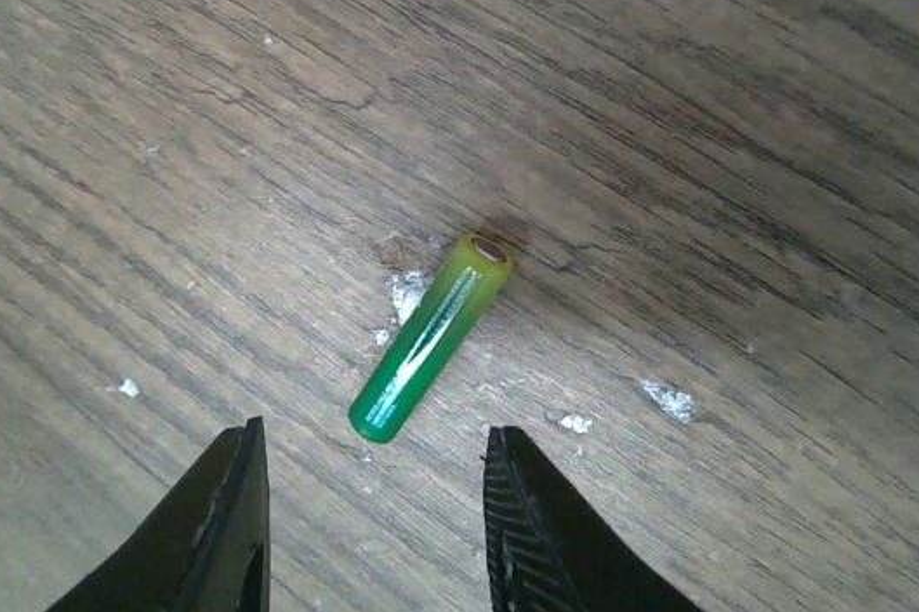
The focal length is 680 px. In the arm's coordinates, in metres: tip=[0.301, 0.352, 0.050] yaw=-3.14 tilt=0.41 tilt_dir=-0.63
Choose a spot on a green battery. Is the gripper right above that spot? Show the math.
Green battery: at (462, 289)
Spot straight below the gripper: (463, 376)
Offset right in the image ≈ 0.002 m
Offset up in the image ≈ 0.019 m
Image right, in the arm's axes = (cos(yaw), sin(yaw)) = (cos(-3.14), sin(-3.14)) = (-1.000, -0.002)
Image up, in the arm's axes = (-sin(yaw), cos(yaw)) = (0.002, -1.000)
Move = offset right · image right + offset up · image up = 0.002 · (-1.000, -0.002) + 0.019 · (0.002, -1.000) = (-0.002, -0.019) m
Target = tip + move = (0.301, 0.352) + (-0.002, -0.019) = (0.299, 0.333) m
Distance to move = √((-0.002)² + (-0.019)²) = 0.019 m
Lined up (within 0.02 m)? 0.019 < 0.02, so yes
